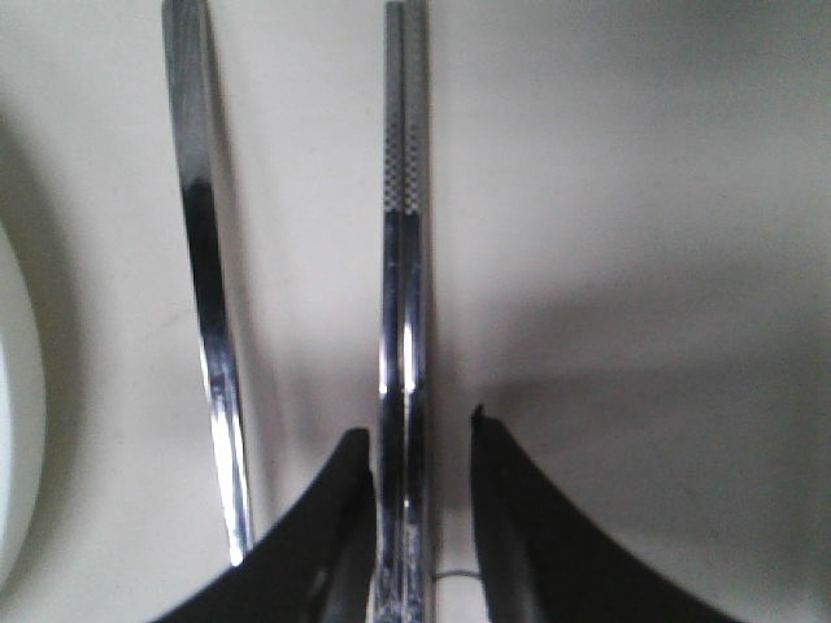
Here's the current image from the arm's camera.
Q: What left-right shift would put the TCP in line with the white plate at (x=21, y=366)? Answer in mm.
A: 85 mm to the left.
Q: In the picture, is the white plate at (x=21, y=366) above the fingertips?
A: Yes.
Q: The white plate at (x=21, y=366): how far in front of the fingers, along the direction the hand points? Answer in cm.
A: 2.4 cm.
